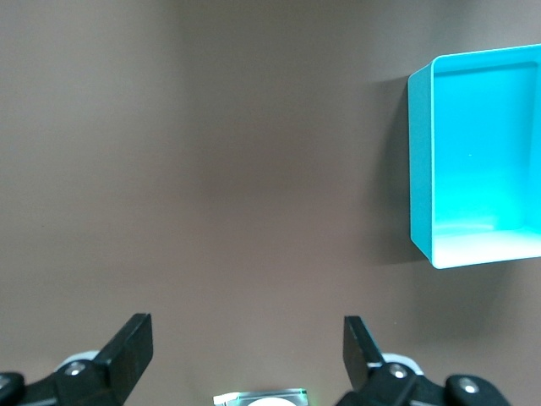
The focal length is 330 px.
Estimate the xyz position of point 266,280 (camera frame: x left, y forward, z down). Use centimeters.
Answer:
(1.1, 62.9, 14.6)

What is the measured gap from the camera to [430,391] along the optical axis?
101 mm

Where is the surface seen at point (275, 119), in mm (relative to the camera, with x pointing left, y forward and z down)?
(-5, 561, -145)

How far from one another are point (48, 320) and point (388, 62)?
0.79m

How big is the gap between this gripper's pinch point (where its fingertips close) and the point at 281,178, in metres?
0.43

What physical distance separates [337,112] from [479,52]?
0.710 feet

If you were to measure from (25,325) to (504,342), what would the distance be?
3.186ft

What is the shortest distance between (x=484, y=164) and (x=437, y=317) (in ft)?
1.03

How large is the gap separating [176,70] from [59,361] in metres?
0.61

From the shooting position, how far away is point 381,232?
615 millimetres

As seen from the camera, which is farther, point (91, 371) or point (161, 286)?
point (161, 286)

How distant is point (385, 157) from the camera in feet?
1.91

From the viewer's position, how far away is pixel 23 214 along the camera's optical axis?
1.918 ft

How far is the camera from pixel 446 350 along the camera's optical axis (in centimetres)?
67.9

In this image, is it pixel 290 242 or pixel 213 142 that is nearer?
pixel 213 142

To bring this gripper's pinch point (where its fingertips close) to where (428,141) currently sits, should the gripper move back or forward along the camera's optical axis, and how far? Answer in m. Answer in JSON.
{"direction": "forward", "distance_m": 0.324}

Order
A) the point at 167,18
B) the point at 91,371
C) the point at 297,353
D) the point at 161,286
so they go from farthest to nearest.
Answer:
the point at 297,353
the point at 161,286
the point at 167,18
the point at 91,371

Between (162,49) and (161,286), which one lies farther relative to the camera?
(161,286)

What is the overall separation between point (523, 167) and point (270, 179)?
18.34 inches

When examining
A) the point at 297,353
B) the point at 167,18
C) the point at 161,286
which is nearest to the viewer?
the point at 167,18

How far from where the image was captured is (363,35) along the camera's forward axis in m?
0.54

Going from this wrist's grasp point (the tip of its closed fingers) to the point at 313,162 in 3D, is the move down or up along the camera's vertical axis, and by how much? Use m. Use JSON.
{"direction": "up", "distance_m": 0.133}

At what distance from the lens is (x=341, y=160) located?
581 millimetres

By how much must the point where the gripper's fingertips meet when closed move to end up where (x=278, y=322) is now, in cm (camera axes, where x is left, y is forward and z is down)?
(-2.3, 48.7, 17.6)

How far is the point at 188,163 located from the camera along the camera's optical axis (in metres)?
0.57

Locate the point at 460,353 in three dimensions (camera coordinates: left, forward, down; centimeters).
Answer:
(-39.5, 68.2, 31.3)

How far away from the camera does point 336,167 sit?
0.58 metres
